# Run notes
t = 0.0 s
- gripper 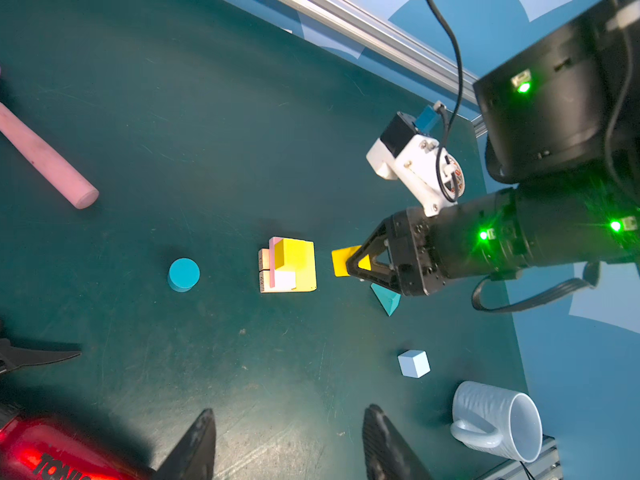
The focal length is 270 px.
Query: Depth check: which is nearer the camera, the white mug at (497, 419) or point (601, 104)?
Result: point (601, 104)
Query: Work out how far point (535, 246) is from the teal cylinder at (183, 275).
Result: 29 cm
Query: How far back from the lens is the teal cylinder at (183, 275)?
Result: 26 cm
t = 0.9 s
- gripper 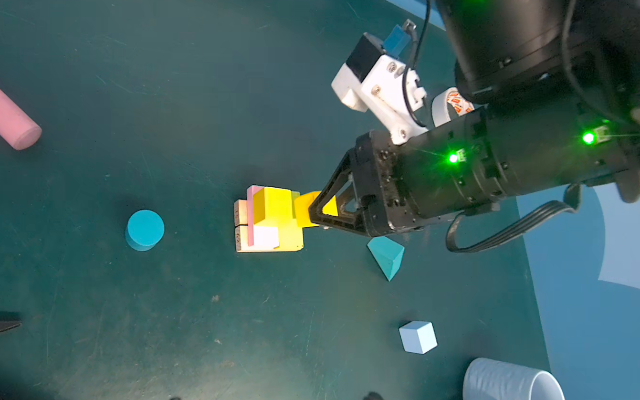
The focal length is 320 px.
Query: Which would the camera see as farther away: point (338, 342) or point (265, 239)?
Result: point (338, 342)
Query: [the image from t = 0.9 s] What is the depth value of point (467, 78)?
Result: 20 cm
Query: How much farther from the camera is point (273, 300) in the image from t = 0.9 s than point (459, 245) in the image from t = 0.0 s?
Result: 13 cm
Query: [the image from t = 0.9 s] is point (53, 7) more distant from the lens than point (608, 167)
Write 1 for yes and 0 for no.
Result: 1
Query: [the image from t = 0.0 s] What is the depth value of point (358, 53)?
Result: 55 cm
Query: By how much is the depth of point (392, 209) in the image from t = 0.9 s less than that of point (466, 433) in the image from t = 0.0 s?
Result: 20 cm
